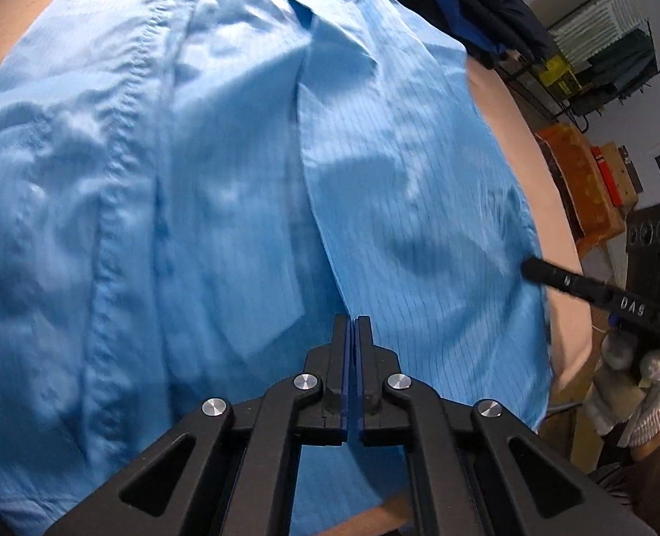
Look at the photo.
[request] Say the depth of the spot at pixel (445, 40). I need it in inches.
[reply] approx. 10.2 in
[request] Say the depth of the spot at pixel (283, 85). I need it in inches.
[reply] approx. 5.8 in
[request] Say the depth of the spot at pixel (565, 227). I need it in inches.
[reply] approx. 13.4 in
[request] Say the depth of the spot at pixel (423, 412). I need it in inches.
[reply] approx. 2.6 in
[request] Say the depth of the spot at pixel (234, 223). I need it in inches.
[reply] approx. 4.7 in
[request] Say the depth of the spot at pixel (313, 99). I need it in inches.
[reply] approx. 6.3 in
